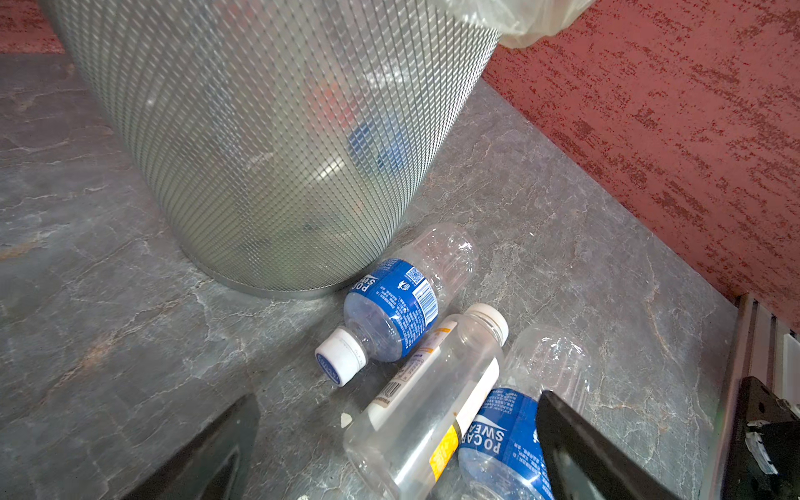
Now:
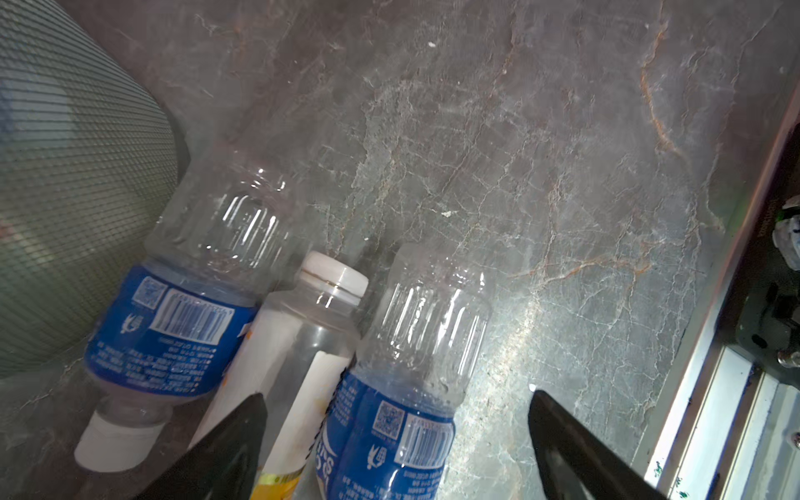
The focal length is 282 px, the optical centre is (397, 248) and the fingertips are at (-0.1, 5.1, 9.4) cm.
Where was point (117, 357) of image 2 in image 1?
[393, 299]
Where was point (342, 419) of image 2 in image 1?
[504, 410]
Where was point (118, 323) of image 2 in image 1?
[396, 281]
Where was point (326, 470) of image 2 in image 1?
[495, 438]
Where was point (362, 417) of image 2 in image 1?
[524, 411]
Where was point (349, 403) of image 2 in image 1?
[510, 401]
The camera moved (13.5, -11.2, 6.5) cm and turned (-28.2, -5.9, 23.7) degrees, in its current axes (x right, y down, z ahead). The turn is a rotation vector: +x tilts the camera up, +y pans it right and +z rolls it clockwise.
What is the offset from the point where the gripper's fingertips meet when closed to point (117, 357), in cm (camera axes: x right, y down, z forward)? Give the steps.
Match in image 1: (393, 299)
Lens distortion: small
With the camera's turn undone = (393, 299) rotated by (28.2, 5.9, -23.7) degrees = (414, 151)
Parallax in x = 414 - 117 = 297 px
Pixels from centre = 414 - 397 = 17 px
Depth = (focal length * move right - pixels from centre * move ahead) / parallax = (282 * 13.5 - 17 * 6.5) / 297 = (3807 - 110.5) / 297 = 3696.5 / 297 = 12.4 cm
Right of the camera: about -12.4 cm
Down from the camera: about 4.6 cm
From the fingertips = (right, down, depth) - fingertips = (-12.4, 4.6, 12.4) - (-0.1, 5.1, 9.4) = (-12.3, -0.5, 3.0) cm
Is that point where the fingertips would close? no
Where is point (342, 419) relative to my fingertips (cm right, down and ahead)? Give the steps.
Match in image 1: (504, 410)
Lens distortion: small
With the camera's turn undone = (504, 410) rotated by (28.2, 5.9, -23.7) degrees = (552, 206)
Parallax in y = 206 - 419 = -213 px
Pixels from centre = 206 - 248 = -42 px
Depth = (focal length * move down - pixels from centre * move ahead) / parallax = (282 * (-11.2) - (-42) * 6.5) / (-213) = (-3158.4 - (-273)) / (-213) = -2885.4 / (-213) = 13.5 cm
Right of the camera: about -2.7 cm
Down from the camera: about 7.6 cm
From the fingertips = (right, down, depth) - fingertips = (-2.7, 7.6, 13.5) - (-0.1, 5.1, 9.4) = (-2.6, 2.5, 4.1) cm
Is that point where the fingertips would close? no
